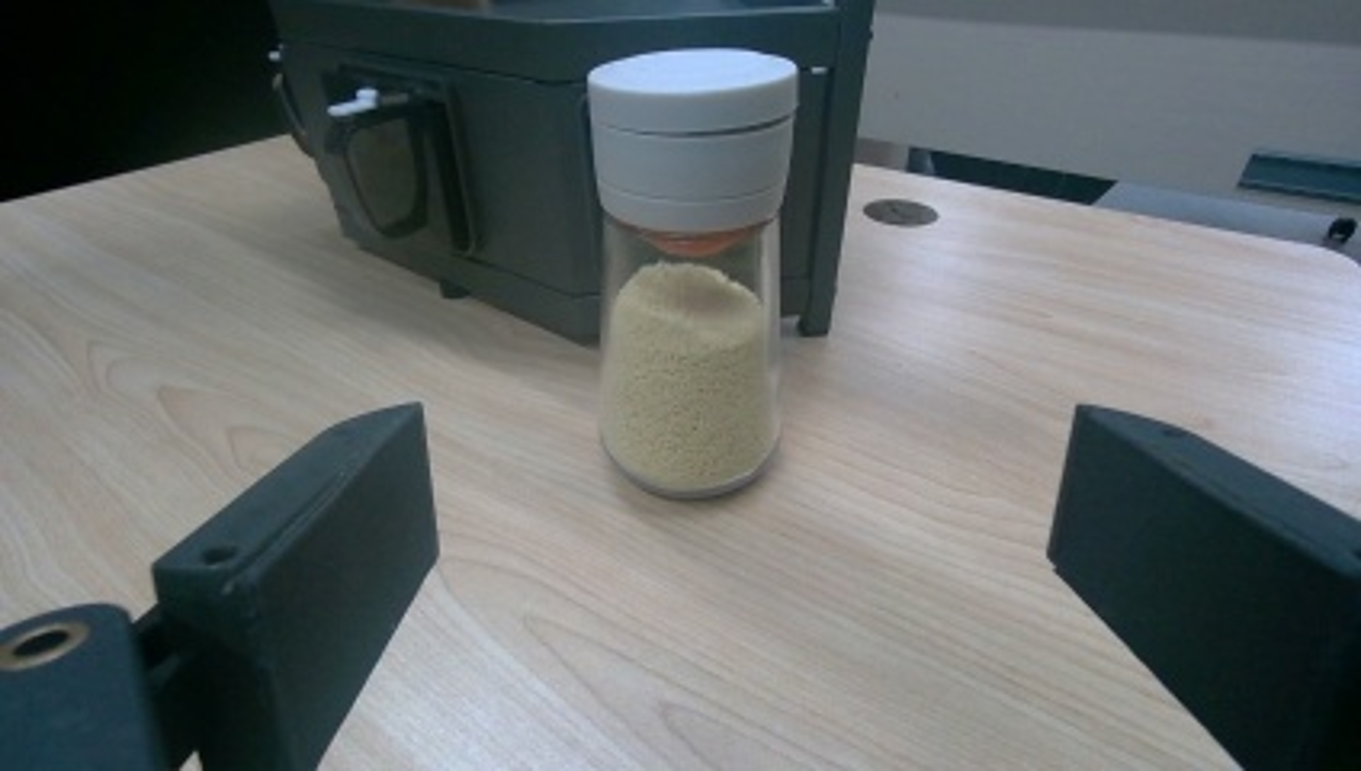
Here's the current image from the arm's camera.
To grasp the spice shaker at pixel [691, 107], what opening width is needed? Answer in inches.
Roughly 2.3 in.
